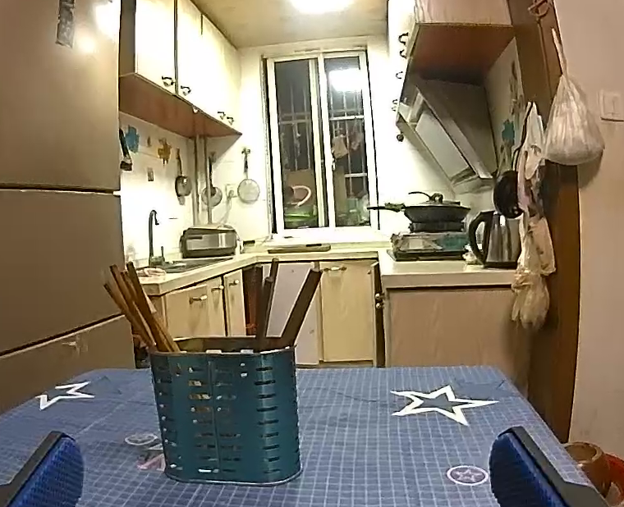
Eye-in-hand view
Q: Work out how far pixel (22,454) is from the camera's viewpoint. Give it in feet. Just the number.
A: 1.7
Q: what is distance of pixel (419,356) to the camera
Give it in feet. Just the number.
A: 5.5
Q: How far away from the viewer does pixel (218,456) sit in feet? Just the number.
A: 1.5
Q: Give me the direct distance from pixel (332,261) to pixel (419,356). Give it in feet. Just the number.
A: 5.1
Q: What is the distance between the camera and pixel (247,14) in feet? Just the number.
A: 9.7
